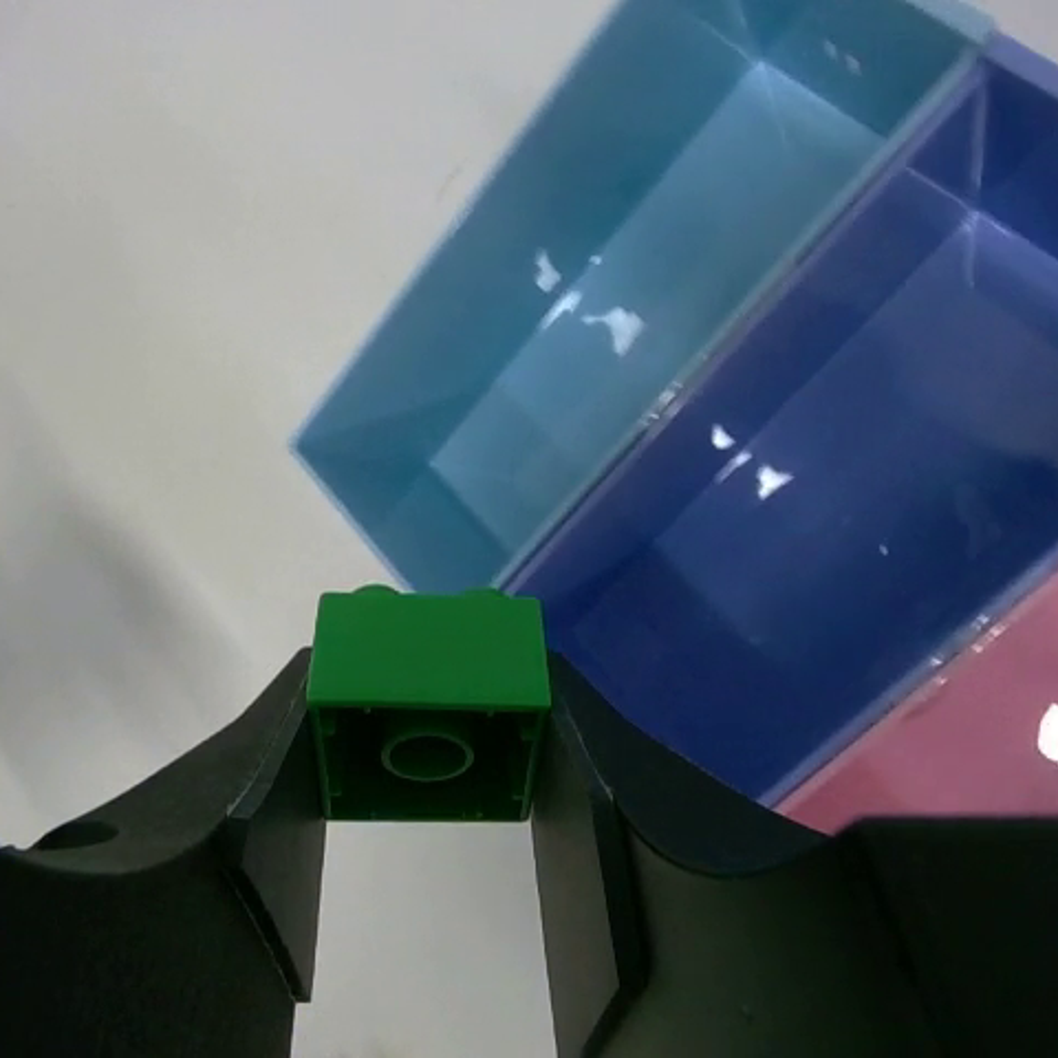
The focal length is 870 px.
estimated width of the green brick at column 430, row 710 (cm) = 3.1
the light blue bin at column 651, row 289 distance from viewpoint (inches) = 10.3
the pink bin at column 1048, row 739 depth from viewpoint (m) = 0.211
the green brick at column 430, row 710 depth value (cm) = 11.9
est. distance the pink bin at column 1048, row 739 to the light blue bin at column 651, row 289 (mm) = 160
